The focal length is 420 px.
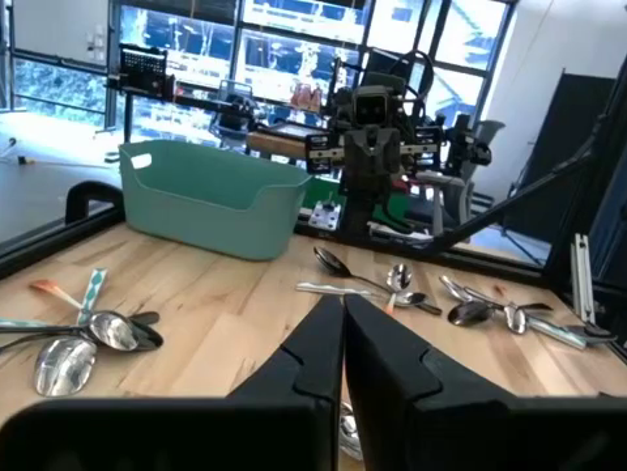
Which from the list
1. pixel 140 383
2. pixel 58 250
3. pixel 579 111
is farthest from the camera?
pixel 579 111

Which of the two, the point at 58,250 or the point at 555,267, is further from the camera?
the point at 555,267

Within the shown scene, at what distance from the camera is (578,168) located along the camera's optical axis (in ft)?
2.278

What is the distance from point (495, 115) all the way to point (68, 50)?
15.254 ft

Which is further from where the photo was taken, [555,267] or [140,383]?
[555,267]

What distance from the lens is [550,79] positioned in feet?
14.197

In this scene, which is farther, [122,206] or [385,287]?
[122,206]

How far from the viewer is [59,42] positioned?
14.669ft

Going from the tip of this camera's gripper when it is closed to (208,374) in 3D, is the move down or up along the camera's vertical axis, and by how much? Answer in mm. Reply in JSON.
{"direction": "down", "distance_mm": 100}

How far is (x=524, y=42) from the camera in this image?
4.316 metres

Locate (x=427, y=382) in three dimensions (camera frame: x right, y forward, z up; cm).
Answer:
(1.7, 6.2, -2.2)

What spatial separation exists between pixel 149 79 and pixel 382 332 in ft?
15.709

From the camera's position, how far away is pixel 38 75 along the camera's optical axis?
4.577 meters

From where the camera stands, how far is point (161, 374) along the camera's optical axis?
347mm

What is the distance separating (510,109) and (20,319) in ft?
16.189

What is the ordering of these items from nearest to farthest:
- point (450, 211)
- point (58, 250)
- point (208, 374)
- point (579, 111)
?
1. point (208, 374)
2. point (58, 250)
3. point (450, 211)
4. point (579, 111)

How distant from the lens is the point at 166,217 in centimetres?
60.7

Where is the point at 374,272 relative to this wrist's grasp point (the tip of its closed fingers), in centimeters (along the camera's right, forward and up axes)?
(8.7, 55.7, -3.8)

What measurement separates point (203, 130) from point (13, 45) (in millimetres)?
2235

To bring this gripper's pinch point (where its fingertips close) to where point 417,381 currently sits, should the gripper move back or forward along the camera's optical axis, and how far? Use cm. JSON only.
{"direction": "back", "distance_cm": 4.7}

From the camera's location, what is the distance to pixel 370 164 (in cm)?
56.0

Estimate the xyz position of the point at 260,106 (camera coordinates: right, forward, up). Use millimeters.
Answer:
(-573, 4546, 1380)

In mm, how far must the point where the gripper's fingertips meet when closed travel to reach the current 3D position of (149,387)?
280

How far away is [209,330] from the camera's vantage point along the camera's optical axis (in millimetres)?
424

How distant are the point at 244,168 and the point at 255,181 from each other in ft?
0.095

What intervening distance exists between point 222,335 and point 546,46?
496.8cm

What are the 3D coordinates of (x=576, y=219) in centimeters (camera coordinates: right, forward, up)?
(43.9, 71.4, 2.7)
